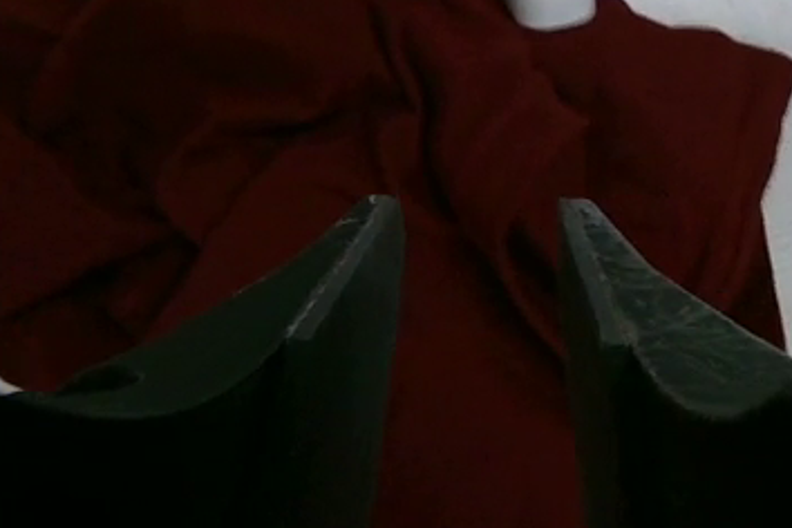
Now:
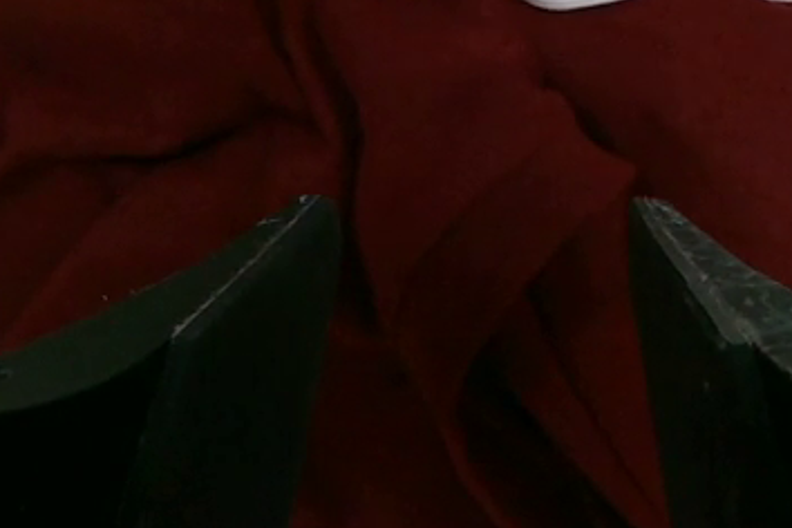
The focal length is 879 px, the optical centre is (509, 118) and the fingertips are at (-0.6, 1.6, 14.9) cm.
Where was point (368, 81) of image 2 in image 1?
[442, 70]
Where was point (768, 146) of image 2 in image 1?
[668, 105]
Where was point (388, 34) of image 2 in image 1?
[451, 43]
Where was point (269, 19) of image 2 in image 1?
[379, 39]
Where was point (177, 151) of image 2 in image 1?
[318, 118]
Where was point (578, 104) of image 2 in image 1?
[556, 82]
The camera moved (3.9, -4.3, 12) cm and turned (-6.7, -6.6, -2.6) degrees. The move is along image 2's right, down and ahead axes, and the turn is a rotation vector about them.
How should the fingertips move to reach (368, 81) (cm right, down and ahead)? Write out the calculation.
Same point in image 1: (442, 70)
Lens distortion: small
With the camera's turn undone = (442, 70) rotated by (6.7, 6.6, 2.6) degrees = (548, -35)
Parallax in x = 548 - 368 = 180 px
Pixels from centre = 548 - 509 = 39 px
Depth = (focal length * move right - pixels from centre * move ahead) / parallax = (879 * 3.9 - 39 * 12) / 180 = (3428.1 - 468) / 180 = 2960.1 / 180 = 16.4 cm
Right of the camera = (x - centre x) * depth / focal length = (368 - 509) * 16.4 / 879 = -2.6 cm
Down from the camera = (y - centre y) * depth / focal length = (81 - 118) * 16.4 / 879 = -0.7 cm
From the fingertips = (right, down, depth) - fingertips = (-2.6, -0.7, 16.4) - (-0.6, 1.6, 14.9) = (-2.0, -2.3, 1.5) cm
Between the fingers? no
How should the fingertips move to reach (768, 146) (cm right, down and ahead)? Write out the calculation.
Same point in image 1: (668, 105)
Lens distortion: small
With the camera's turn undone = (668, 105) rotated by (6.7, 6.6, 2.6) degrees = (780, 10)
Parallax in y = 10 - 146 = -136 px
Pixels from centre = 10 - 118 = -108 px
Depth = (focal length * move down - pixels from centre * move ahead) / parallax = (879 * (-4.3) - (-108) * 12) / (-136) = (-3779.7 - (-1296)) / (-136) = -2483.7 / (-136) = 18.3 cm
Right of the camera = (x - centre x) * depth / focal length = (768 - 509) * 18.3 / 879 = 5.4 cm
Down from the camera = (y - centre y) * depth / focal length = (146 - 118) * 18.3 / 879 = 0.6 cm
From the fingertips = (right, down, depth) - fingertips = (5.4, 0.6, 18.3) - (-0.6, 1.6, 14.9) = (6.0, -1.0, 3.4) cm
Between the fingers? no
